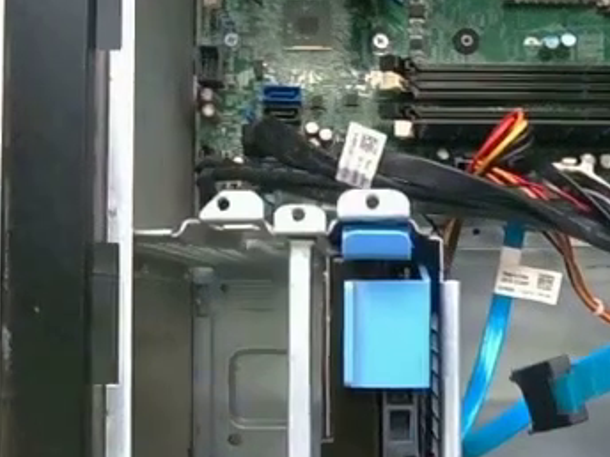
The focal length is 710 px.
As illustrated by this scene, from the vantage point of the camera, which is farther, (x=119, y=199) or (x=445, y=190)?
(x=445, y=190)

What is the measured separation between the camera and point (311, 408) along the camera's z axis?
17.2cm

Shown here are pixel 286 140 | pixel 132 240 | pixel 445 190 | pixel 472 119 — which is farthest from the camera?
pixel 472 119

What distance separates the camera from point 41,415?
6.19 inches

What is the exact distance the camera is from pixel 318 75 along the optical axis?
12.67 inches

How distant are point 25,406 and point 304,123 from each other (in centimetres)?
19.3

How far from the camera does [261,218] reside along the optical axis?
0.17m

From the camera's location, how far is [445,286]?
17.9 cm

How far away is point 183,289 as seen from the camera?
0.32 m

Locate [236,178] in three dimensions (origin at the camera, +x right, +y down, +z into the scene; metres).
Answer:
(-0.025, -0.019, 0.275)

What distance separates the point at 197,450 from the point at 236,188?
0.12 m

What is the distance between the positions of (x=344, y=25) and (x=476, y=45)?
2.35 inches

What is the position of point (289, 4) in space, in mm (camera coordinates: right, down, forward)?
(-6, -100, 326)

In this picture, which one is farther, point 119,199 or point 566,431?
point 566,431

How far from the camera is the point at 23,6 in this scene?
167mm

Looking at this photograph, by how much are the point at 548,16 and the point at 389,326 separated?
0.21m

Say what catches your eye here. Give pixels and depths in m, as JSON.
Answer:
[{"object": "disk", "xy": [387, 333], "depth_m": 0.169}]

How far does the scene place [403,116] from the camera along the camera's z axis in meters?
0.30
